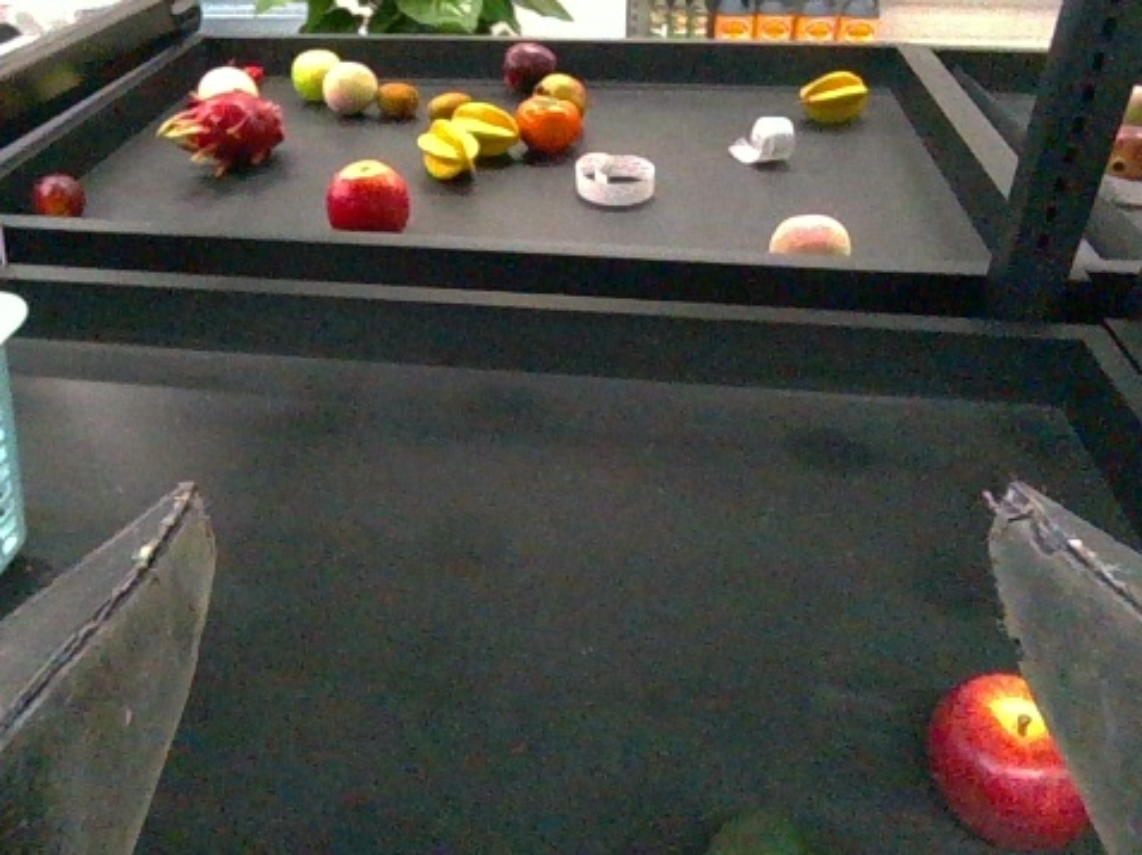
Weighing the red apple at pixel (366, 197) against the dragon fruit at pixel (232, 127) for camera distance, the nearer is the red apple.
